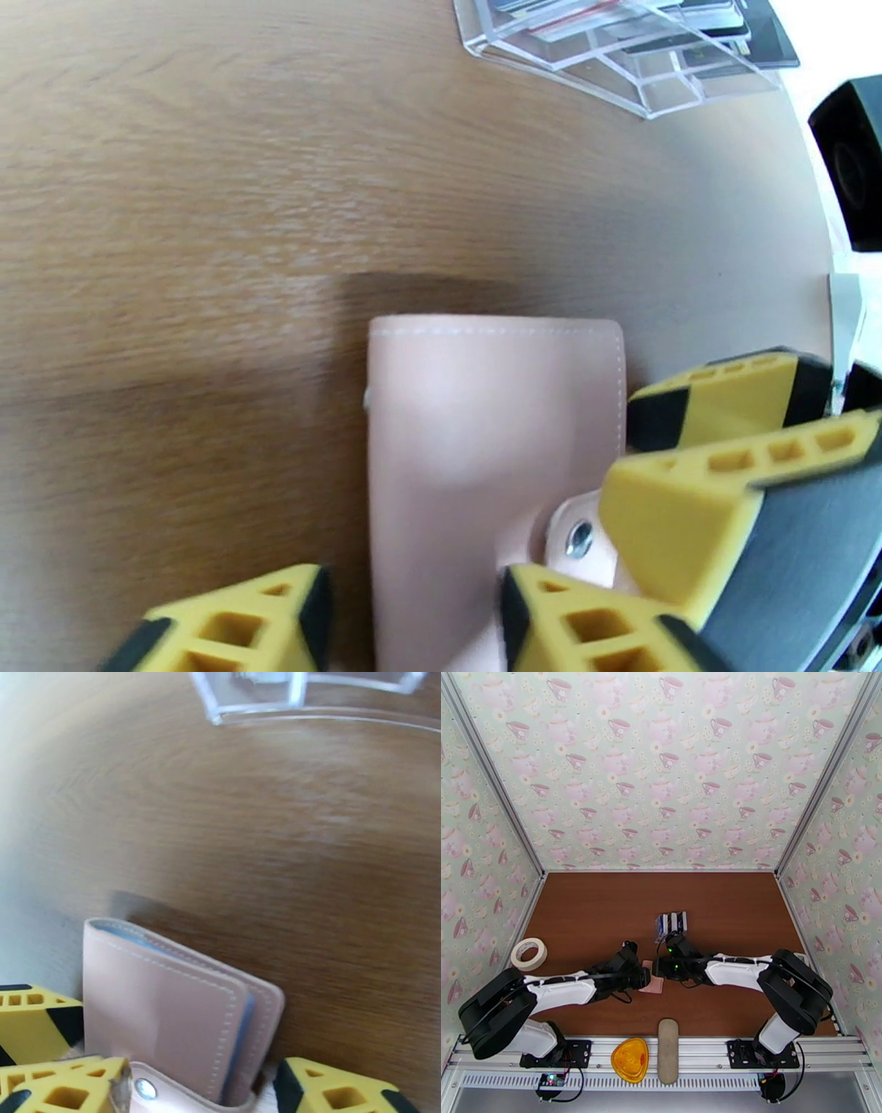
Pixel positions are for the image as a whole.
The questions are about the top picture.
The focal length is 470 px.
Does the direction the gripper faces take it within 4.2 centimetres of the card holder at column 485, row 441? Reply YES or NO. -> YES
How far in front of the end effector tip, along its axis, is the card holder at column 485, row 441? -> 1.6 centimetres
